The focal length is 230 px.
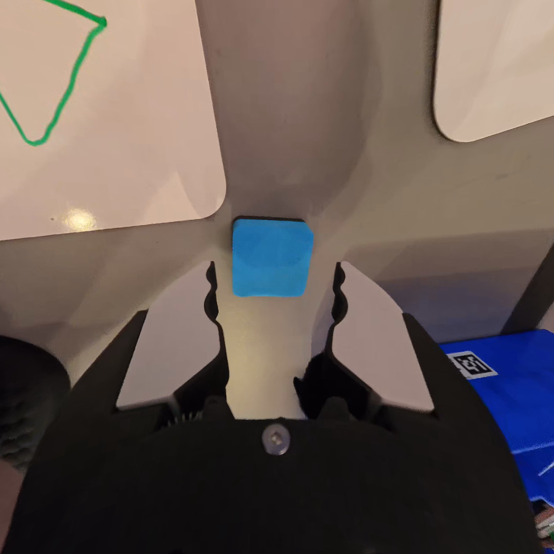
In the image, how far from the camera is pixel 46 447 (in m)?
0.05

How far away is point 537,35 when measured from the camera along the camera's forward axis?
12.6 cm

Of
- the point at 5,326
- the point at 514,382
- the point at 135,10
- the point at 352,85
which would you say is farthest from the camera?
the point at 514,382

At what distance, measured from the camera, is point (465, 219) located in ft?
0.59

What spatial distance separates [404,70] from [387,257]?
11.5cm

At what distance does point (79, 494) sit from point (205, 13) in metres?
0.17

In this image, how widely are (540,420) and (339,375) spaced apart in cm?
21.8

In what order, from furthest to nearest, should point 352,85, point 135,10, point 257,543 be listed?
point 352,85 > point 135,10 > point 257,543

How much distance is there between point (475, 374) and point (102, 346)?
1.060 ft

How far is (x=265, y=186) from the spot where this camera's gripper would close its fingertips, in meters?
0.05

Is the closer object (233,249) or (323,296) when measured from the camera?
(233,249)

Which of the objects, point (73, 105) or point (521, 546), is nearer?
point (521, 546)

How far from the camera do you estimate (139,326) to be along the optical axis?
8.1cm

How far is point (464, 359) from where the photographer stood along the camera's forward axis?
0.751 feet

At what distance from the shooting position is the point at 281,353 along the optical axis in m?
0.22

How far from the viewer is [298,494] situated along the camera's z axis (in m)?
0.04

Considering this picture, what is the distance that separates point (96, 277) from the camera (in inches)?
6.13

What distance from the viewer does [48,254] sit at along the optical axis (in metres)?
0.14

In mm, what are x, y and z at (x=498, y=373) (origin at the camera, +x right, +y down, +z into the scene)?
(203, 88, 213)

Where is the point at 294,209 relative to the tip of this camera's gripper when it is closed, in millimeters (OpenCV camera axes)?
(12, -37, 11)

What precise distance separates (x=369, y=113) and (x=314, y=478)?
16.7cm

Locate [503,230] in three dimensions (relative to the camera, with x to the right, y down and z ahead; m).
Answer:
(0.187, -0.038, 0.191)

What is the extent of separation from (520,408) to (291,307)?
0.637 ft

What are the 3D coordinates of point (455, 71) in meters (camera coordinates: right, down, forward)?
(0.099, -0.114, 0.129)

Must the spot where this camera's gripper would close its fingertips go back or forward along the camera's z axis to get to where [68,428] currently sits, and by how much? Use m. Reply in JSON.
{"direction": "back", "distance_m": 0.090}

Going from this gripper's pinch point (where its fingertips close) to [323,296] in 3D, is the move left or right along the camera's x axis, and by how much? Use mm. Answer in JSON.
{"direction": "right", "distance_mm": 40}
